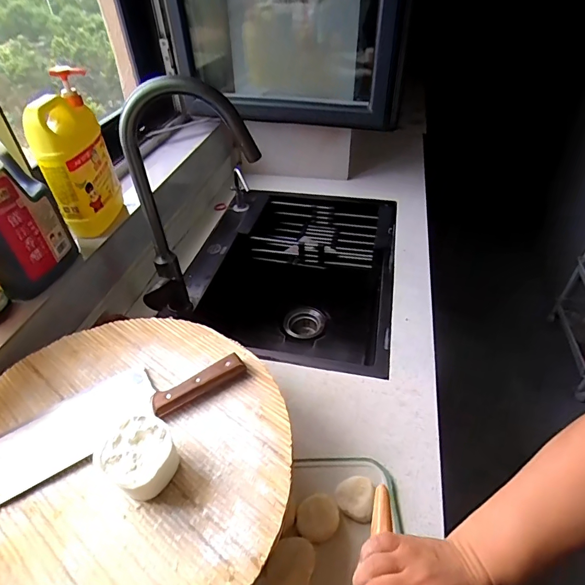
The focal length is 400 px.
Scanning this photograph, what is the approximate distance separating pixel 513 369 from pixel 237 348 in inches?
78.32

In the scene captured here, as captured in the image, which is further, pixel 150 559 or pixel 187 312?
pixel 187 312

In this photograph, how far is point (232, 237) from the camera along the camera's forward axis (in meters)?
1.091

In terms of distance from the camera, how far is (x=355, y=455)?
58.6 cm

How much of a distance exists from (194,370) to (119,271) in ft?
1.222

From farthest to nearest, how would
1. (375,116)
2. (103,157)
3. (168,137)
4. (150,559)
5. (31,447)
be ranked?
(168,137) → (375,116) → (103,157) → (31,447) → (150,559)

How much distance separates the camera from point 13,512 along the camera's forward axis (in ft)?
1.395

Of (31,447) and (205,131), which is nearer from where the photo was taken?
(31,447)

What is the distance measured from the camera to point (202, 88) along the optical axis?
1.793 feet

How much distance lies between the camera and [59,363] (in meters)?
0.575

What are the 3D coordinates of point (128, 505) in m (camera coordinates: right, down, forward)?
(-0.175, 0.227, 0.425)

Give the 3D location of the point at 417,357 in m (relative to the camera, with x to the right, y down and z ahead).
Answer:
(0.232, 0.121, 0.741)

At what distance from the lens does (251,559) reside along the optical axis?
14.95 inches

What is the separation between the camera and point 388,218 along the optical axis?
1.129m

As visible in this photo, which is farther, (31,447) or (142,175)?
(142,175)

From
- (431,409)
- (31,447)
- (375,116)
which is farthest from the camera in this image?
(375,116)

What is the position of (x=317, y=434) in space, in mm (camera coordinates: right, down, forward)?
(38, 219, 615)

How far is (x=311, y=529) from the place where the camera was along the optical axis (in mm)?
501

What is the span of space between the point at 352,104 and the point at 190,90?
582 millimetres

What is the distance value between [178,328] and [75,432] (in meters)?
0.197

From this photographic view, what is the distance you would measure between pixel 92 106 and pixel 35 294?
123.7 centimetres

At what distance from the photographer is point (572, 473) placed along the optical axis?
1.155 ft

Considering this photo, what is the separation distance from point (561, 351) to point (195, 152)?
1.928 metres
